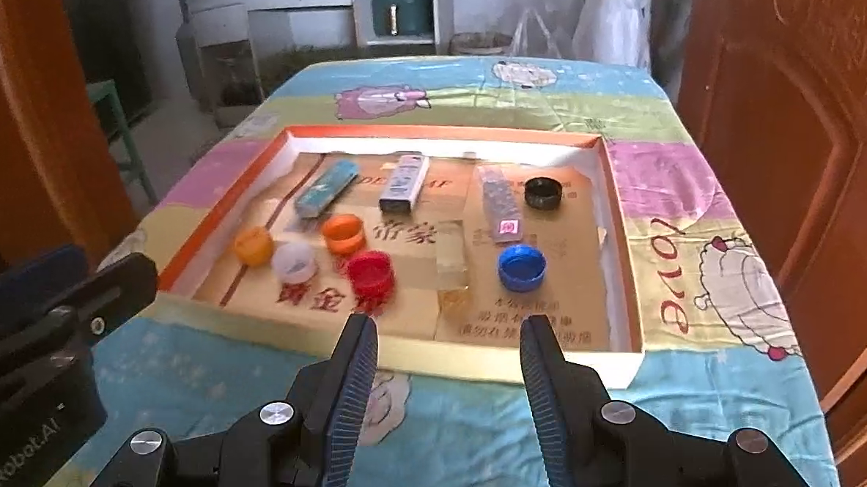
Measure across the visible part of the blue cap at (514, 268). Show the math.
Physical span ~ 3.1 cm
Edges: (497, 268), (545, 268)
Apparent span = 545 - 497 = 48 px
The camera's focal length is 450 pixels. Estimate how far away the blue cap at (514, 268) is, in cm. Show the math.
Depth = focal length * physical span / apparent span = 450 * 3.1 / 48 = 29.1 cm
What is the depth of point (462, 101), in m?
0.522
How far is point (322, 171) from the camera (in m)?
0.407
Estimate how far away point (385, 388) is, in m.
0.228
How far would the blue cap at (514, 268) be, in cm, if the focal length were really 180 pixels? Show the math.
Depth = focal length * physical span / apparent span = 180 * 3.1 / 48 = 11.6 cm
